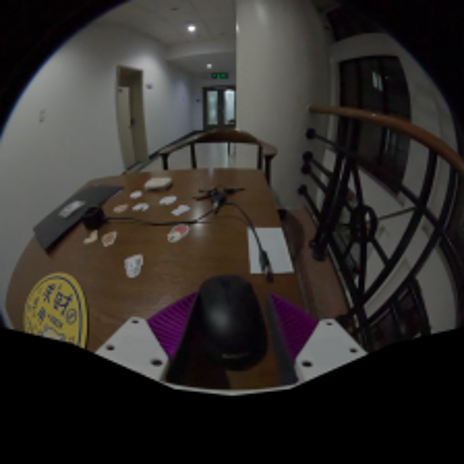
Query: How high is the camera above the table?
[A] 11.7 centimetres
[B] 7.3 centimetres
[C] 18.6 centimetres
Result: C
